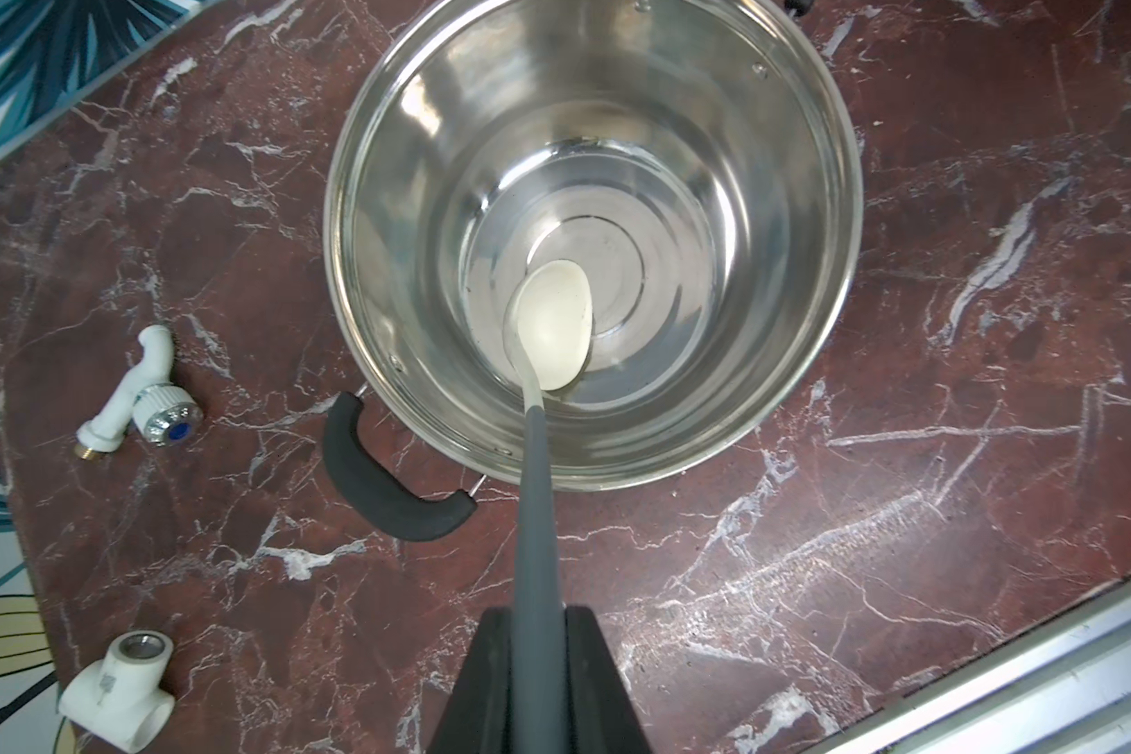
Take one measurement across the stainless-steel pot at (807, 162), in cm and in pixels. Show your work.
Physical span: about 25.8 cm
Edge pixels: (323, 219), (861, 219)
Span in the image = 861 - 323 = 538 px
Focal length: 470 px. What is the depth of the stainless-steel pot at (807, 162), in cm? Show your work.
Depth = focal length * physical span / span in the image = 470 * 25.8 / 538 = 22.5 cm
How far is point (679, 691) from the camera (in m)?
0.302
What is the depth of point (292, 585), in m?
0.349
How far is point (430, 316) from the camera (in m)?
0.298
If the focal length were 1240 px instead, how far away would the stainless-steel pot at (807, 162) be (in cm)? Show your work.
Depth = focal length * physical span / span in the image = 1240 * 25.8 / 538 = 59.5 cm
